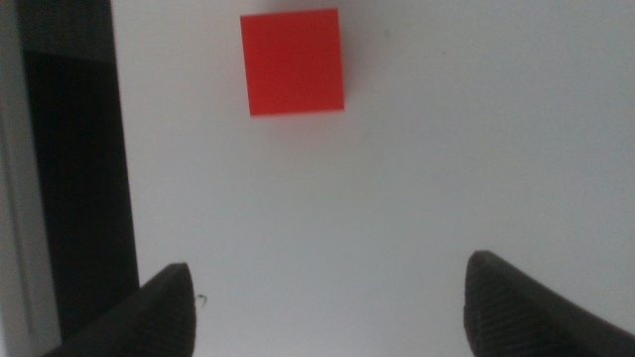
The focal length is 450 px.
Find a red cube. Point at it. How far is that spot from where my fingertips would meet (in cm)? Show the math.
Where the fingertips would meet: at (336, 288), depth ≈ 11.9 cm
Red cube: at (295, 61), depth ≈ 22.1 cm
Ahead = object depth - fingertip depth = 22.1 - 11.9 = 10.2 cm
Right of the fingertips ≈ -1.7 cm
Down from the fingertips ≈ -8.7 cm
Total distance = sqrt(ahead^2 + right^2 + down^2) = sqrt(10.2^2 + (-1.7)^2 + (-8.7)^2) = 13.5 cm
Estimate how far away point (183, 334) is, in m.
0.110
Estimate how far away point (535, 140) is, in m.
0.272
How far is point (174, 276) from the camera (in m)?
0.107
